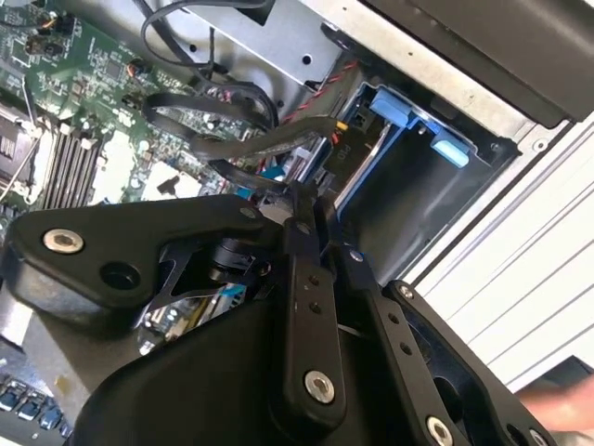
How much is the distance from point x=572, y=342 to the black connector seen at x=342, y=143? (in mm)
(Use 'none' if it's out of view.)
375 mm.
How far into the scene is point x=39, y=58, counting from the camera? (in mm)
307 mm.
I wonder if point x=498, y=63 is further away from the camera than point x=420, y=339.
Yep.
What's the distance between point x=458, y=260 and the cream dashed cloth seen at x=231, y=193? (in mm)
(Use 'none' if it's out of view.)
none
